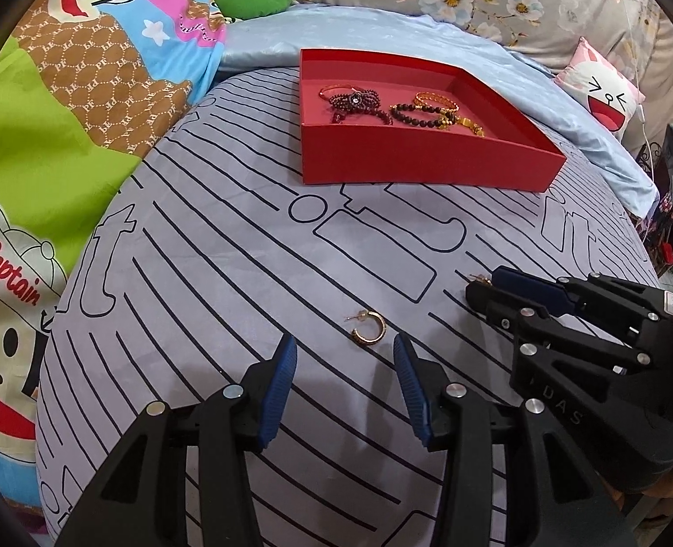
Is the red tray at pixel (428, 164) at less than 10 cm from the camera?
no
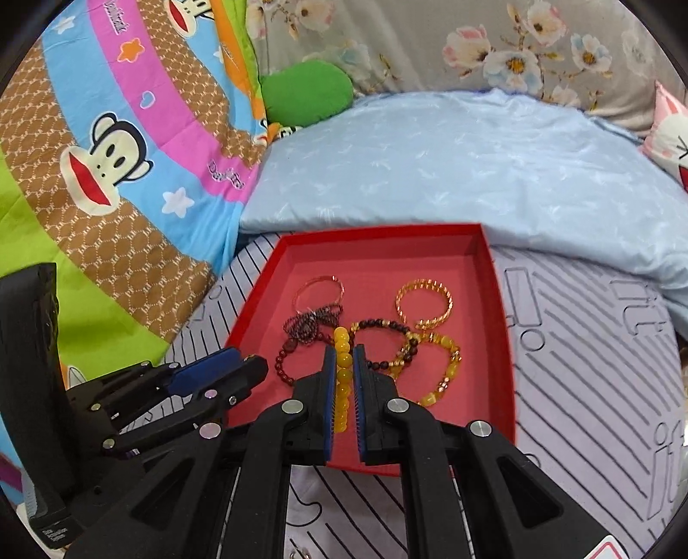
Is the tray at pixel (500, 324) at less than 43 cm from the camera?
yes
